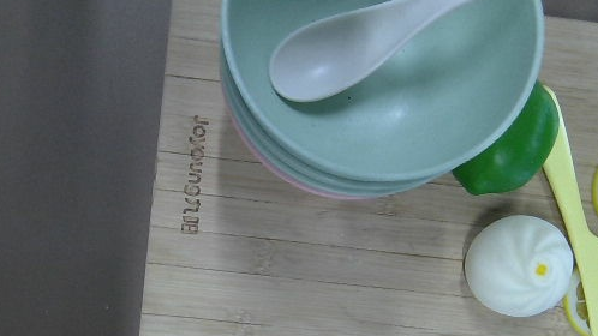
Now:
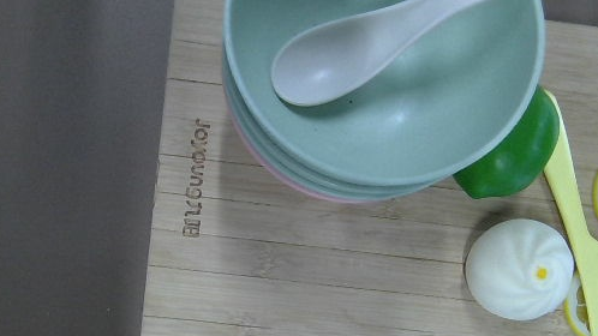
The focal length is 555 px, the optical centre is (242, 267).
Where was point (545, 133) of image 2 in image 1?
[544, 129]
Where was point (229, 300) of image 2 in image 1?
[228, 298]
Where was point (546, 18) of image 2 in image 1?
[547, 13]
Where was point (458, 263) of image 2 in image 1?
[457, 260]
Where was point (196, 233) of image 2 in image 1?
[194, 230]
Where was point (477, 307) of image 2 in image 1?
[477, 304]
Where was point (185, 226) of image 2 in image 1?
[184, 223]
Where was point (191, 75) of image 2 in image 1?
[189, 71]
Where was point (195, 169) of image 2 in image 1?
[193, 166]
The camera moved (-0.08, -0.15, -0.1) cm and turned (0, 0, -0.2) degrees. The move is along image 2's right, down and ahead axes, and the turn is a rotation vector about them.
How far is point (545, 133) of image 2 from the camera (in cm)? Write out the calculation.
In image 1: (544, 129)
Lens distortion: small
Corrected for the turn = (544, 129) rotated by (0, 0, 0.2) degrees = (544, 130)
Shift in y = 130 - 133 = -3 px, too small to triangulate
Depth ≈ 29.5 cm
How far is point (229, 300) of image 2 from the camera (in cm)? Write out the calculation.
In image 1: (228, 298)
Lens distortion: small
Corrected for the turn = (228, 298) rotated by (0, 0, 0.2) degrees = (228, 298)
Shift in y = 298 - 300 = -2 px, too small to triangulate
Depth ≈ 33.7 cm
